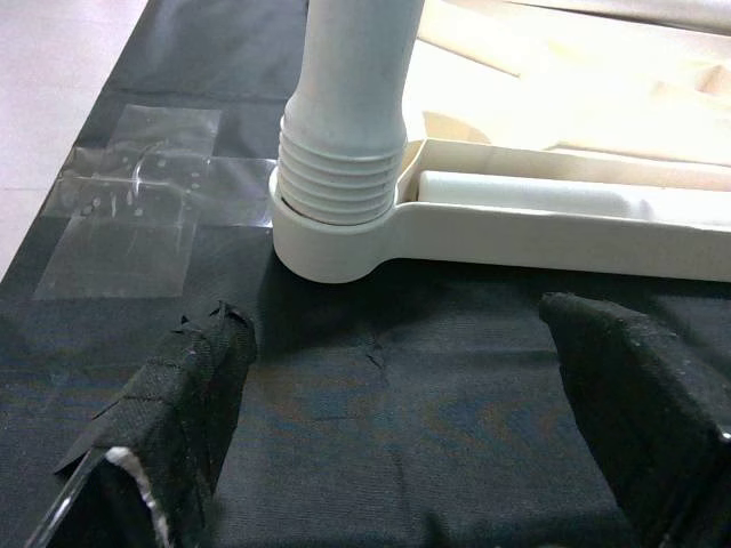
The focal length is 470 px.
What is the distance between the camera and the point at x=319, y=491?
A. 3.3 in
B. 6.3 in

B

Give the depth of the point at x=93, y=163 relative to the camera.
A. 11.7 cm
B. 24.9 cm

B

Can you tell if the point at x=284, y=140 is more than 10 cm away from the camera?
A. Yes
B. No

A

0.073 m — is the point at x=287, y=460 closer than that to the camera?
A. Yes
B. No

B

